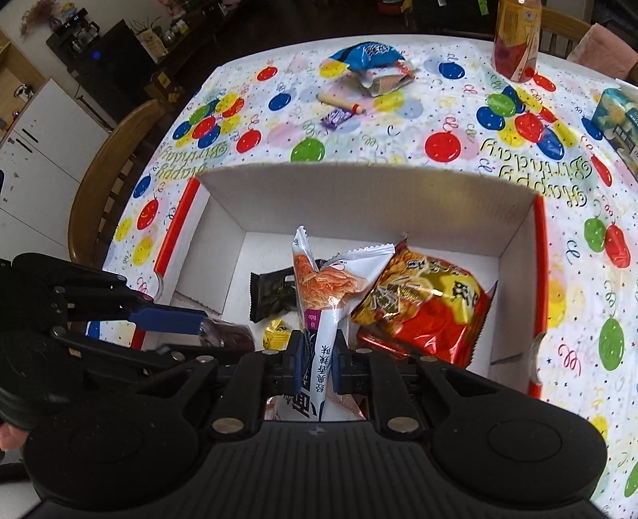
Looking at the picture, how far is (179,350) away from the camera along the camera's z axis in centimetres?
14.2

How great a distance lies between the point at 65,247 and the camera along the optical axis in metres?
1.355

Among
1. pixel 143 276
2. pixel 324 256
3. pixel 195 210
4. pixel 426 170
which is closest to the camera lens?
pixel 426 170

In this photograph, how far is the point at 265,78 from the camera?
0.458 m

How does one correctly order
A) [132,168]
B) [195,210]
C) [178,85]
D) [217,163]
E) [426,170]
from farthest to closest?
1. [178,85]
2. [132,168]
3. [217,163]
4. [195,210]
5. [426,170]

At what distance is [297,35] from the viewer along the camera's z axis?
72.97 inches

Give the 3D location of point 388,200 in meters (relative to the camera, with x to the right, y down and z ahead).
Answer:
(0.056, -0.051, 0.222)

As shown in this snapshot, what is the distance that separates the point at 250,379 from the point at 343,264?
0.262 ft

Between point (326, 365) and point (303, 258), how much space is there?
5.3 cm

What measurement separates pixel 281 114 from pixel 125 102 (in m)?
2.122

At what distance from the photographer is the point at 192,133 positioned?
0.453 metres

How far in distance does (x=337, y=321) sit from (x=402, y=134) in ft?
0.963

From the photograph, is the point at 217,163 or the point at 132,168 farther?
the point at 132,168

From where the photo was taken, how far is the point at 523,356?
0.144 meters

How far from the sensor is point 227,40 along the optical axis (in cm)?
222.0

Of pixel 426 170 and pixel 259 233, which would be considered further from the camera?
pixel 259 233

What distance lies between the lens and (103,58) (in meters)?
1.273

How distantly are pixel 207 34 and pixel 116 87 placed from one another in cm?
127.6

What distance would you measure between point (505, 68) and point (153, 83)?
2.298m

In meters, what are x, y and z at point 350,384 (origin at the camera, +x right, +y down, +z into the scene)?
(0.011, 0.039, 0.092)

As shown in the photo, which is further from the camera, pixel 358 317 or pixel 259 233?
pixel 259 233

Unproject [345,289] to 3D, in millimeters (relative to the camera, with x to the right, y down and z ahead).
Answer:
(13, 10, 131)

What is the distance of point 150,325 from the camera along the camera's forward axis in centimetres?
16.8
